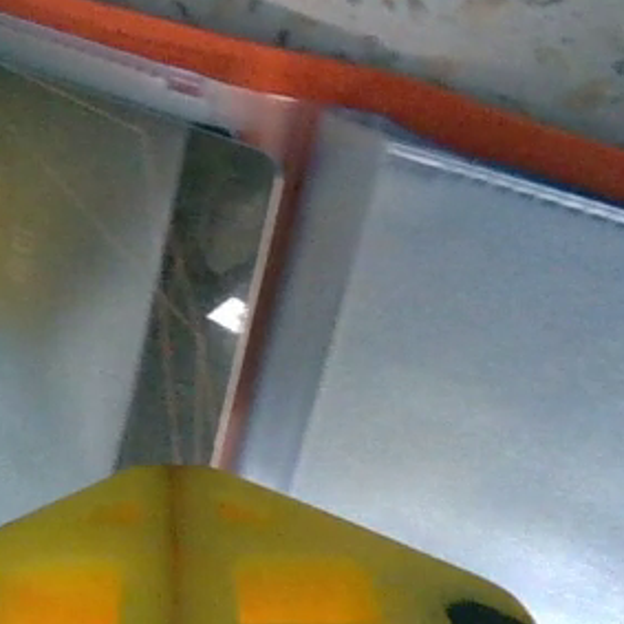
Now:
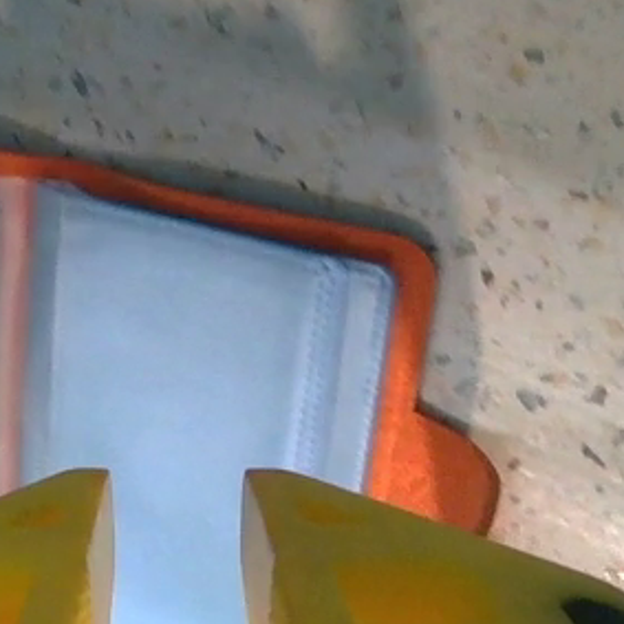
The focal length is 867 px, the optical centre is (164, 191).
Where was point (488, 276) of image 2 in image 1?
out of view
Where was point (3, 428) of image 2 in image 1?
hidden
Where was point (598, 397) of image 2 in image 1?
out of view
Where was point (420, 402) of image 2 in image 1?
out of view
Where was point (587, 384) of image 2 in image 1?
out of view
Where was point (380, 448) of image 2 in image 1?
out of view
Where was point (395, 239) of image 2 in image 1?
out of view
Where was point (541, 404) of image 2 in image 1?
out of view
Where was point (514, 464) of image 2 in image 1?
out of view
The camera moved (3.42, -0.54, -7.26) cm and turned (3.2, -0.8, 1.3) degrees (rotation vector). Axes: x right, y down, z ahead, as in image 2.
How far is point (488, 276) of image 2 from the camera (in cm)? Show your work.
In image 1: out of view, so can't triangulate
Estimated depth ≈ 13.7 cm
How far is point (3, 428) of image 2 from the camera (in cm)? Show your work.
In image 1: hidden, so can't triangulate
Estimated depth ≈ 18.2 cm
